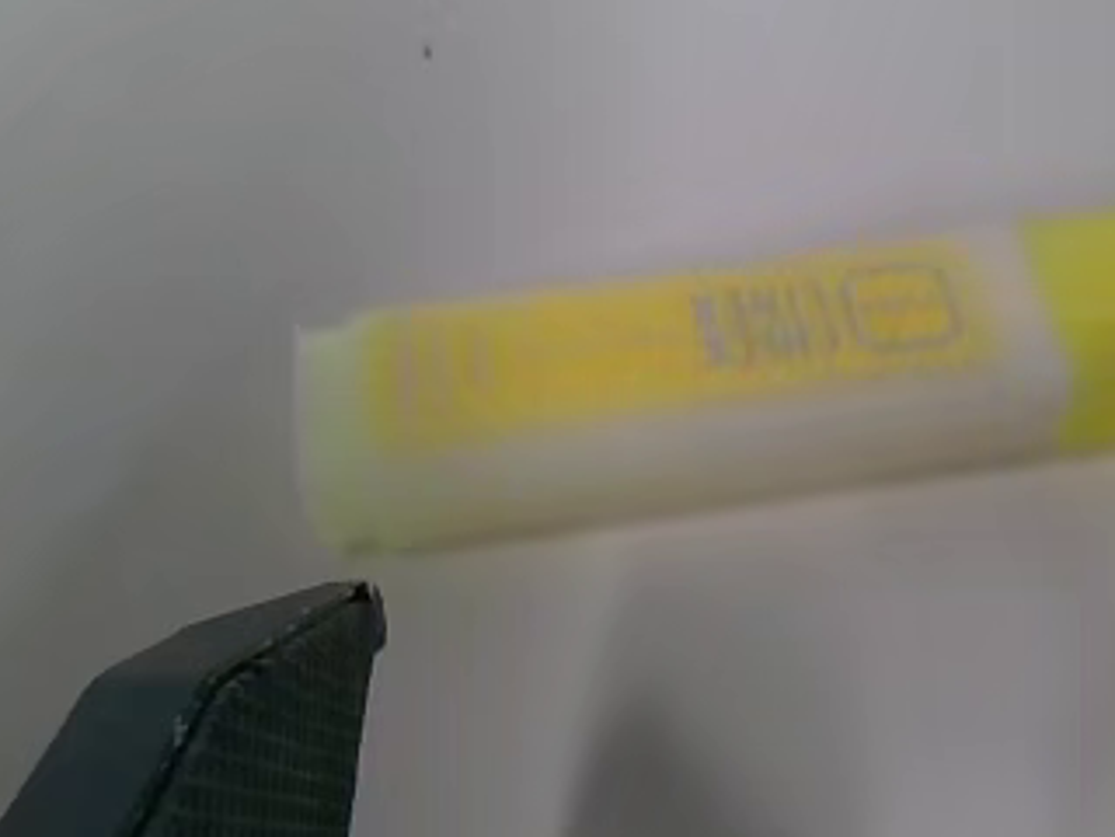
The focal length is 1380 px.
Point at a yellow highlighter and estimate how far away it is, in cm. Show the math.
Pixel: (1067, 336)
Opposite edges: (816, 255), (849, 483)
Size in the image = √((849 - 816)² + (483 - 255)²) = 230 px
Real size ≈ 2.3 cm
Distance from the camera = focal length × real size / size in the image = 1380 × 2.3 / 230 = 13.8 cm
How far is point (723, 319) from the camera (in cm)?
13.3
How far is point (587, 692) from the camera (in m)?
0.13
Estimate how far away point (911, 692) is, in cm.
12.9
